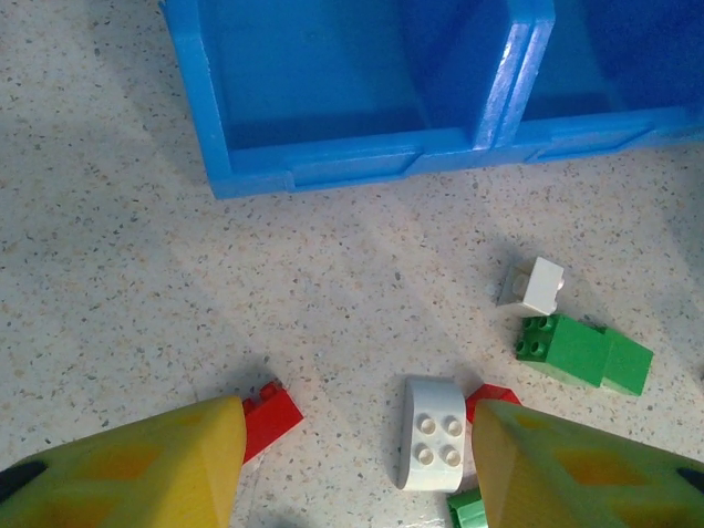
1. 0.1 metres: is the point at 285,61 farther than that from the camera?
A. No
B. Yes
B
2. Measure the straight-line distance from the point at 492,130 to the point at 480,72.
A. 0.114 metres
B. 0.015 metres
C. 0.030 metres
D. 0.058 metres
C
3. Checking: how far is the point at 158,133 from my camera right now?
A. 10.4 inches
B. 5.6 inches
A
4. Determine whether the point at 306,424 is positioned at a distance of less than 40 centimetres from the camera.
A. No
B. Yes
B
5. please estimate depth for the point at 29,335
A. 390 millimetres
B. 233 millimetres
B
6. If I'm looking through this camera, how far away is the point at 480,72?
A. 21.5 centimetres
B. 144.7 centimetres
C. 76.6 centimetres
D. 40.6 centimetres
A
